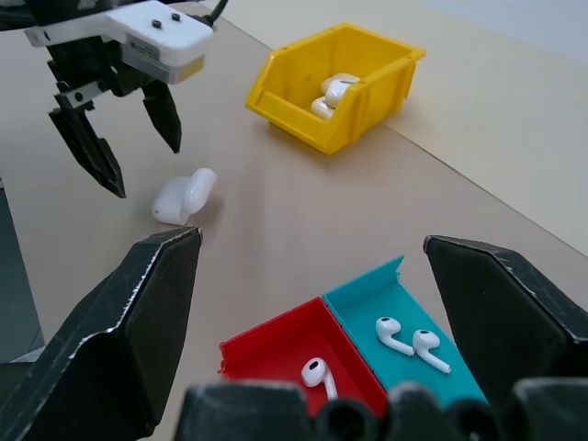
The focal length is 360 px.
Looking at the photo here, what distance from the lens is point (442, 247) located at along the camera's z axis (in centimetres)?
9.4

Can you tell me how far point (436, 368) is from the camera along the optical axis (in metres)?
0.229

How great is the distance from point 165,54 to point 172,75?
0.013 meters

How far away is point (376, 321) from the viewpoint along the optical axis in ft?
0.820

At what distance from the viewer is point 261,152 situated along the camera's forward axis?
1.263 ft

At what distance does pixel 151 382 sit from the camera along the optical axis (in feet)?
0.212

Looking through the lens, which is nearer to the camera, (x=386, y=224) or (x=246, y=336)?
(x=246, y=336)

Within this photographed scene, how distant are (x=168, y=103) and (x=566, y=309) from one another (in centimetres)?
31.4

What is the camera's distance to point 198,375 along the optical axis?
0.751 ft

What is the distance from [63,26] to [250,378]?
0.232m

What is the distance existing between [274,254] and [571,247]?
24.9 cm

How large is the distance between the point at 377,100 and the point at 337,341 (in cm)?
25.9

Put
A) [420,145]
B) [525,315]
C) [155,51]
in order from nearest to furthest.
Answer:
1. [525,315]
2. [155,51]
3. [420,145]

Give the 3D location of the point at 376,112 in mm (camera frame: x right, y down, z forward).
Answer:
(93, -116, 391)

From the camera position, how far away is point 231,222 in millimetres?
316

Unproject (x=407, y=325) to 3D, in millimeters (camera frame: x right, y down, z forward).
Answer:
(81, 72, 248)

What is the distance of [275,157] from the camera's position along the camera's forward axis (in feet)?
1.244

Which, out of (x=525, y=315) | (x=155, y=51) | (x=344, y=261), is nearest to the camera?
(x=525, y=315)

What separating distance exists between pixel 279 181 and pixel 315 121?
0.068m

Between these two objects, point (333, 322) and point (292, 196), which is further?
point (292, 196)

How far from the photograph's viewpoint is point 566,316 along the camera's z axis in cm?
6.0

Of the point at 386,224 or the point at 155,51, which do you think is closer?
the point at 155,51

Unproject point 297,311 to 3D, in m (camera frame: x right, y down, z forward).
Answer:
(0.005, 0.056, 0.224)
